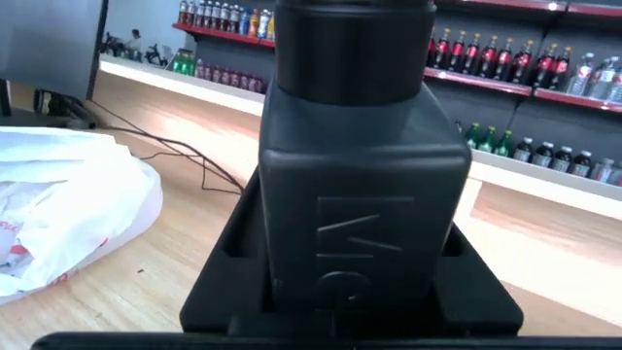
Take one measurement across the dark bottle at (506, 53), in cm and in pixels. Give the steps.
Real span ≈ 19.4 cm
Opposite edges: (501, 79), (509, 38)
Apparent span = √((509 - 501)² + (79 - 38)²) = 42 px
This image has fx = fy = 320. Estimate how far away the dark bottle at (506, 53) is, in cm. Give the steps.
Distance = focal length · real span / apparent span = 320 · 19.4 / 42 = 147.8 cm
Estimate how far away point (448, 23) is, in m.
1.569
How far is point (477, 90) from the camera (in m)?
1.551
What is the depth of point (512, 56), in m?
1.474
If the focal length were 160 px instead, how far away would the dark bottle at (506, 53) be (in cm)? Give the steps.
Distance = focal length · real span / apparent span = 160 · 19.4 / 42 = 73.9 cm
